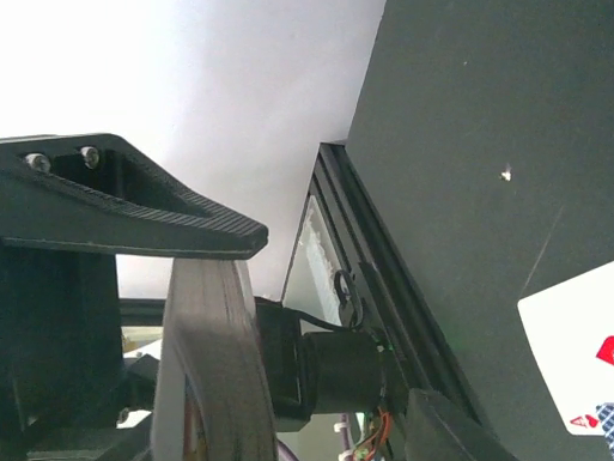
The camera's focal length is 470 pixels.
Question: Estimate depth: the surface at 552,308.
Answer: 0.205 meters.

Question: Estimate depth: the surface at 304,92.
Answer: 0.548 meters.

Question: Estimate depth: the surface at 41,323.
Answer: 0.143 meters.

